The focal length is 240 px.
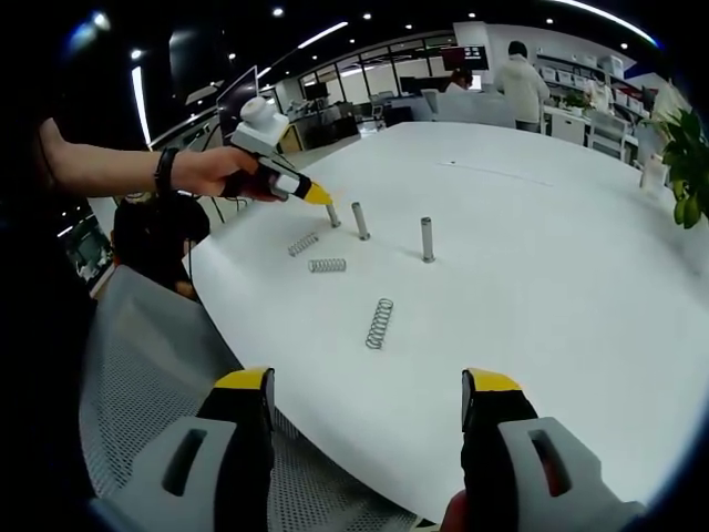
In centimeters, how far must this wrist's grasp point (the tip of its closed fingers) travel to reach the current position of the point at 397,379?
7.7

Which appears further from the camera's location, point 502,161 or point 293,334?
point 502,161

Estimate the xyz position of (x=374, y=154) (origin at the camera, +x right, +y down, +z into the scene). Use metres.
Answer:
(0.035, -0.367, 0.675)

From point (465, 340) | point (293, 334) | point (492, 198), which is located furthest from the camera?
point (492, 198)

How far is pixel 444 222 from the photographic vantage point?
1.107ft

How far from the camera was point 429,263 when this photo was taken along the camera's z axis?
284mm

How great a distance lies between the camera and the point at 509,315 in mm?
204

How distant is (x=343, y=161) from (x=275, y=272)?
0.505 meters

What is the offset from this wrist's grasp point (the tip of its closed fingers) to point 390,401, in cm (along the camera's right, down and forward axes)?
(1.9, 4.9, 5.1)

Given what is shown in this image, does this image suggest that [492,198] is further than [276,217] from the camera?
No

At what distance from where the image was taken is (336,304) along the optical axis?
0.270 meters

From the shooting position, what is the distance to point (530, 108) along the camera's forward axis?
1516mm

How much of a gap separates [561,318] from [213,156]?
453mm

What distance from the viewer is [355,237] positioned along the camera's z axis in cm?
35.9

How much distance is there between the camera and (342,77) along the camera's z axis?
457.2 centimetres

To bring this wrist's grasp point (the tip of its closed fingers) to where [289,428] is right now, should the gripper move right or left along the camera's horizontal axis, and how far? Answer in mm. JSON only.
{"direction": "left", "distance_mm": 75}

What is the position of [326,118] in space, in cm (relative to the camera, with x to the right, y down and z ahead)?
(-87.4, -356.7, 458.4)

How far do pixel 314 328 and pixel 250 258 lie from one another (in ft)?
0.735

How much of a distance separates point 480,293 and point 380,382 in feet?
0.462

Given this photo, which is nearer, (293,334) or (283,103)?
(293,334)

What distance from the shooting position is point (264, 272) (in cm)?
35.2

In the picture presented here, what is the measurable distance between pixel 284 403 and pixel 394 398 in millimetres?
106

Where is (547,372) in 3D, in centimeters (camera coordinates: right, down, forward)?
(16.6, 9.2, 14.8)

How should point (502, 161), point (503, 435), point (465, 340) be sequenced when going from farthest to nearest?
point (502, 161) > point (465, 340) > point (503, 435)

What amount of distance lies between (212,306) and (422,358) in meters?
0.328

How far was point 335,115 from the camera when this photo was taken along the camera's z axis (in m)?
4.691

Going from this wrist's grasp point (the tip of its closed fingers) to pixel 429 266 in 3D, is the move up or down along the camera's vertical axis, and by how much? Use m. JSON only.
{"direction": "up", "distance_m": 0.067}
